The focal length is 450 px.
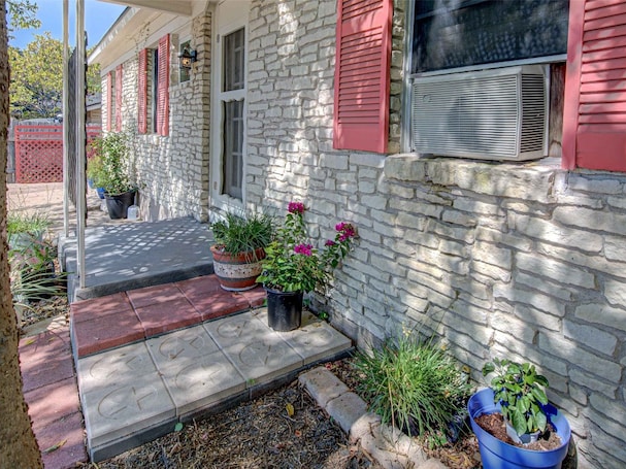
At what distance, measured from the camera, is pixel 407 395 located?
2192mm

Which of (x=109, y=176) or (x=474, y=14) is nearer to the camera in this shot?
(x=474, y=14)

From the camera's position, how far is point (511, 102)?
2041 millimetres

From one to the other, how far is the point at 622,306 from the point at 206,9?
538 centimetres

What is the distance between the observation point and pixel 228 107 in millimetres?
5367

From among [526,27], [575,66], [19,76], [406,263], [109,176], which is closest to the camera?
[575,66]

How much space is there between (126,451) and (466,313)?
1.84 metres

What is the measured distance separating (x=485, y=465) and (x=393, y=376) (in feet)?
1.85

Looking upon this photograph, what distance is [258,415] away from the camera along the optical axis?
98.1 inches

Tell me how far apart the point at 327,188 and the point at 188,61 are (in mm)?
3546

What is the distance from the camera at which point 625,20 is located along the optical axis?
1563mm

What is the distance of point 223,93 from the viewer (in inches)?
210

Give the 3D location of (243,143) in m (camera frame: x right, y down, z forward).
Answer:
(-0.74, -0.98, 4.82)

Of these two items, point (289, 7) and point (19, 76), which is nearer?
point (289, 7)

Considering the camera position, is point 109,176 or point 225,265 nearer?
point 225,265

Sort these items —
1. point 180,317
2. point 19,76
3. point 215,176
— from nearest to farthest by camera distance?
point 180,317, point 215,176, point 19,76

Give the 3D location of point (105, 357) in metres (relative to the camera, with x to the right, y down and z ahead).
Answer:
(-1.30, 0.77, 2.82)

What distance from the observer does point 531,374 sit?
1.85m

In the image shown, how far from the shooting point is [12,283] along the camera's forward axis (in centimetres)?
388

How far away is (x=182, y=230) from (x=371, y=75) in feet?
11.3

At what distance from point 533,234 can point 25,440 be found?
202 cm

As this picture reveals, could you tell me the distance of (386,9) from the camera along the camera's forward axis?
2.64m

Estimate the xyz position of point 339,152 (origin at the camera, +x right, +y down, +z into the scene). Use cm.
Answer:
(19, -59, 317)
